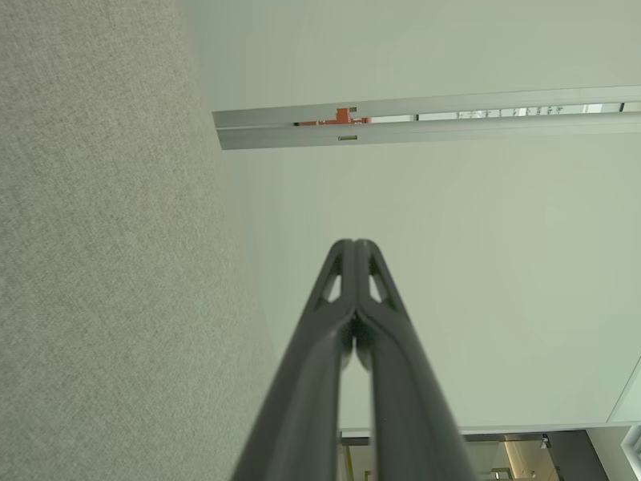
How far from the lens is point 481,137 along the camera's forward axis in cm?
69.4

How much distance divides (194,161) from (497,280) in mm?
744

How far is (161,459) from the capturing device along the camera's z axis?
0.270 meters

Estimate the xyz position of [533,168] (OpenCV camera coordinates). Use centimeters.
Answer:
(40.3, -13.6, 71.4)

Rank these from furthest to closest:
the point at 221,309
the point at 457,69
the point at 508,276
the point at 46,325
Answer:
the point at 508,276 → the point at 457,69 → the point at 221,309 → the point at 46,325

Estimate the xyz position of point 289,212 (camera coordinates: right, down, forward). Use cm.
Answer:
(-6.3, -6.0, 82.1)

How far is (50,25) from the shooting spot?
0.613 ft

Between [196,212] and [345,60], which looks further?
[345,60]

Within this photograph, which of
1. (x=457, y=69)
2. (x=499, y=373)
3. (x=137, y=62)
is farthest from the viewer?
(x=499, y=373)

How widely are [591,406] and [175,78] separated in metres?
1.310

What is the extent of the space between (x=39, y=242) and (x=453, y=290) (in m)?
0.837

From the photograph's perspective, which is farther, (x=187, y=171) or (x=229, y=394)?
(x=229, y=394)

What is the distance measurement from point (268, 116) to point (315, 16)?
18.9 cm

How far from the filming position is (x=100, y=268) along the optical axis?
0.218 metres

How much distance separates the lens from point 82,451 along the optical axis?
20.4 cm

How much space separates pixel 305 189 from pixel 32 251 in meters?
0.628

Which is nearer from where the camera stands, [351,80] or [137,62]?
[137,62]

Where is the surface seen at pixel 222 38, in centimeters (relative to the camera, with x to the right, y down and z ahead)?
(-16.4, -33.9, 65.2)

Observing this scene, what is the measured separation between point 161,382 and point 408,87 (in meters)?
0.595

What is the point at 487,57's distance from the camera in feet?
2.043

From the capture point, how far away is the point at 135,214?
250 mm

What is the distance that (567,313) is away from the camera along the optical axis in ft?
2.919

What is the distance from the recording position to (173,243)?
0.295 metres
